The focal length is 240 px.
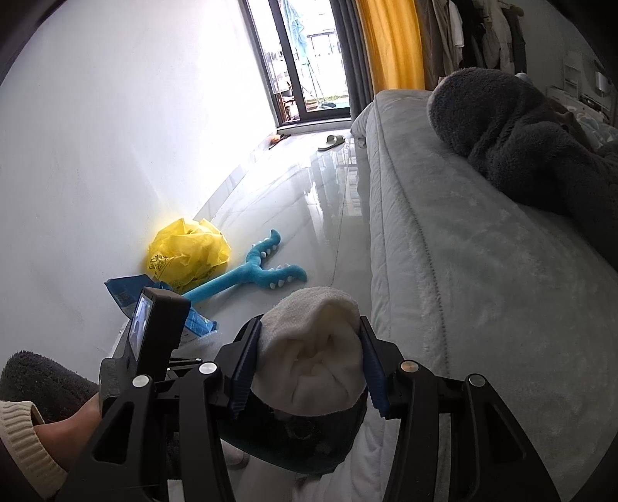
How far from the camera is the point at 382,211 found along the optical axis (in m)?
0.368

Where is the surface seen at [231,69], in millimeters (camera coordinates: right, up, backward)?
(-559, 1385, -1238)

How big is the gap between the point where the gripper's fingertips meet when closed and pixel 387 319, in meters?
0.136

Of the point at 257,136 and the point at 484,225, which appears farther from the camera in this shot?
the point at 257,136

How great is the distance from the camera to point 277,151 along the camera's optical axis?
1.726 metres

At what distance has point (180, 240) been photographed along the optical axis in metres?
0.818

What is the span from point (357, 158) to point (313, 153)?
349 mm

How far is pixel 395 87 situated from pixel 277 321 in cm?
189.4

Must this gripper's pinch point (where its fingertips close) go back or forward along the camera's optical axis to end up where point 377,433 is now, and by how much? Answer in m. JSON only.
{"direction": "forward", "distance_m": 0.025}

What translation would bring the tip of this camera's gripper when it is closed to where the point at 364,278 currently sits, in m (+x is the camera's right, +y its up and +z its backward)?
(0.173, -0.018, -0.607)

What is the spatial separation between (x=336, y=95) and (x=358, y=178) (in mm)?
1288

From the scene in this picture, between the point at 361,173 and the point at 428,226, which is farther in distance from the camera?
the point at 361,173

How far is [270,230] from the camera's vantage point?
1.011 meters

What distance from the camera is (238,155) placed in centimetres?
146.4

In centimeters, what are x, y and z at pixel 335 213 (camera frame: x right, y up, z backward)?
(11.1, 20.3, -99.7)

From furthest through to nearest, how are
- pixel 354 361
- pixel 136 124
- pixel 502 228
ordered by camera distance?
pixel 136 124 → pixel 502 228 → pixel 354 361

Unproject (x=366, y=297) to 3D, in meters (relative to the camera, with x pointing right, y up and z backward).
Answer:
(0.169, -0.108, -0.685)

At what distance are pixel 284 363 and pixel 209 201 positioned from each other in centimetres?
127.6

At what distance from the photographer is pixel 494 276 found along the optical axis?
0.503ft

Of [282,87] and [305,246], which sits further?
[282,87]

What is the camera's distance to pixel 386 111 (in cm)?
58.6

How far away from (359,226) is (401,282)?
0.710m

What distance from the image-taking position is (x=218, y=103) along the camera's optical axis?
1.183 metres

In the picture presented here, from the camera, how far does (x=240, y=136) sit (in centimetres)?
146.1

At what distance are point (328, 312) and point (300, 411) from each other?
0.047m

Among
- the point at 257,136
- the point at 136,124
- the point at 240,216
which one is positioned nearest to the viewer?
the point at 136,124

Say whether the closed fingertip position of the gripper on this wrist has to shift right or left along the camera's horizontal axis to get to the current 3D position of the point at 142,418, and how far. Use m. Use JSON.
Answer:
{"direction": "left", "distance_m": 0.051}
